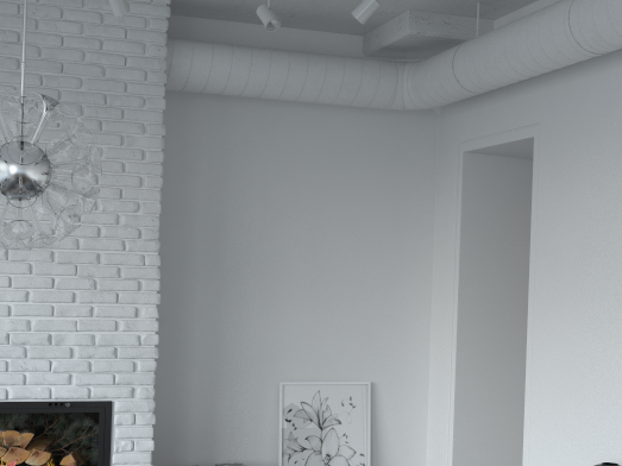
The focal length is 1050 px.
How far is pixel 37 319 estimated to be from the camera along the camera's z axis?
5951mm

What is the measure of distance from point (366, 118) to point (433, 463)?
2.40 m

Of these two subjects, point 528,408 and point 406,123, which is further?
point 406,123

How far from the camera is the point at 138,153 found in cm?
612

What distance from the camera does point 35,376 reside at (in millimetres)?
5926

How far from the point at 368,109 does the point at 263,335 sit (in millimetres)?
1685

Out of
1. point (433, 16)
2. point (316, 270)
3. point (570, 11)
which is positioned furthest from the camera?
point (316, 270)

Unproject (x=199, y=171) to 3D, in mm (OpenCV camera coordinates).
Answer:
(-717, -392, 6830)

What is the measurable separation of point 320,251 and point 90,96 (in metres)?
1.88

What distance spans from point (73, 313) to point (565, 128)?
9.59 feet

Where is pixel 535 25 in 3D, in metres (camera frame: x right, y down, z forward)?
(1.10, -1.02, 5.19)

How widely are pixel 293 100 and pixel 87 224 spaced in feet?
5.03

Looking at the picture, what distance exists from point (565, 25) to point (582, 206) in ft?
3.42

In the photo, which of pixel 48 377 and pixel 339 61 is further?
pixel 339 61

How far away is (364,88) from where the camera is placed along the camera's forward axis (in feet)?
21.9

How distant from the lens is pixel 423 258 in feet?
23.9

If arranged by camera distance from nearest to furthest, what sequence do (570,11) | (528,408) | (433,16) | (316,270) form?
1. (570,11)
2. (528,408)
3. (433,16)
4. (316,270)

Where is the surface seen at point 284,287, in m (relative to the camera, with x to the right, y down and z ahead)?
(-0.17, 0.36, 6.98)

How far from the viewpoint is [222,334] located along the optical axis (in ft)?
22.5

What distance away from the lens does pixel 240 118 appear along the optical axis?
6.92m

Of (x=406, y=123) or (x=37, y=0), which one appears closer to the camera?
(x=37, y=0)

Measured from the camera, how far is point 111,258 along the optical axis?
606 centimetres

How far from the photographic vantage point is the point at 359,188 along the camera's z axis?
282 inches
